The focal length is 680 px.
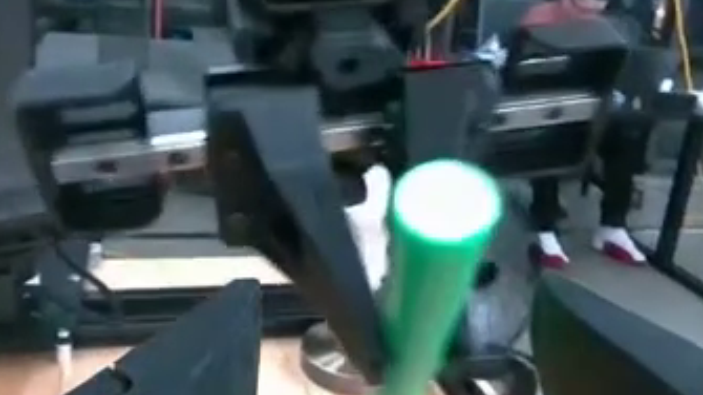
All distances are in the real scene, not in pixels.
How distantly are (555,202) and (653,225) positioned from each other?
61.4 cm

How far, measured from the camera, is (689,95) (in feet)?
9.175

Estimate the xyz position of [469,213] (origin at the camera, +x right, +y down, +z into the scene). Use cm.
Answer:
(2.1, 0.3, 12.1)

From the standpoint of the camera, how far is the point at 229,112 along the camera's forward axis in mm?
180

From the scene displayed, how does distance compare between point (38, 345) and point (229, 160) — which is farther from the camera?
point (38, 345)

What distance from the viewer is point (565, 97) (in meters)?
0.226

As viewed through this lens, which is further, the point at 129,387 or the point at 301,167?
the point at 301,167

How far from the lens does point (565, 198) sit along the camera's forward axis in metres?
3.823

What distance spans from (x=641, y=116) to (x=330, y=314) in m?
2.870

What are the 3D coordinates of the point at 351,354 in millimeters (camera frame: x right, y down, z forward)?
(0, 38, 164)

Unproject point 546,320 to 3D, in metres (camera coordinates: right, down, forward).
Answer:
(0.028, 0.018, 0.099)

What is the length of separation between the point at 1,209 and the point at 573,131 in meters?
0.440

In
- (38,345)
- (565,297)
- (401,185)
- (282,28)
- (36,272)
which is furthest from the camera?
(36,272)

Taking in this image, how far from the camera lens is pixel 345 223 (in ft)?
0.568

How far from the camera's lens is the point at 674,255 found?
132.48 inches

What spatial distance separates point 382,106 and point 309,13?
36 millimetres

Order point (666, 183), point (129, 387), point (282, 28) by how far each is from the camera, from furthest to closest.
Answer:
point (666, 183), point (282, 28), point (129, 387)

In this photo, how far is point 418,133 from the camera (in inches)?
7.48

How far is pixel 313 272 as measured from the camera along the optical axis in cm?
17.5

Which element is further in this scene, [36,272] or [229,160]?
[36,272]

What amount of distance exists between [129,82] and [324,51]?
57 millimetres

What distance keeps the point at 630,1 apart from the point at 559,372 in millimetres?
4224

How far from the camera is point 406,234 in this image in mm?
122
